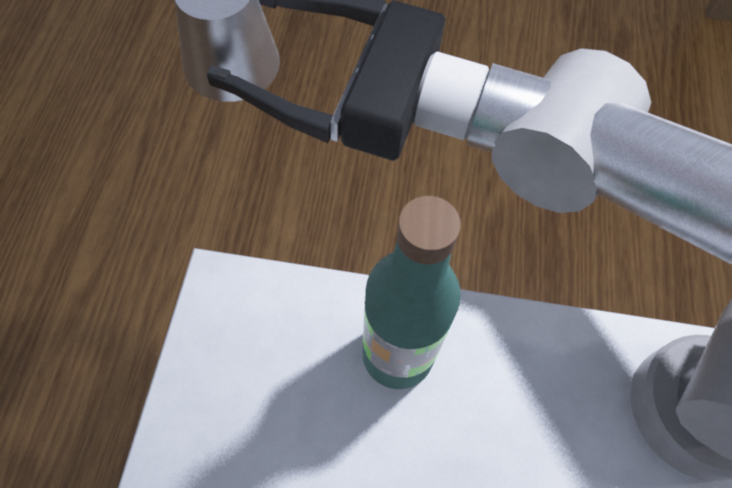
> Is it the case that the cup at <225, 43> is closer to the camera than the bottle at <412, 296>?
nope
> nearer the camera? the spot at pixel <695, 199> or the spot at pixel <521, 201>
the spot at pixel <695, 199>
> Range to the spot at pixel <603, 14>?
~190.4 centimeters
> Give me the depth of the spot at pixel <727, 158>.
~34.7 centimeters
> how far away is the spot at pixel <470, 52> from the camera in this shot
~182.3 centimeters
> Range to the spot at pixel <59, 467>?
~128.6 centimeters
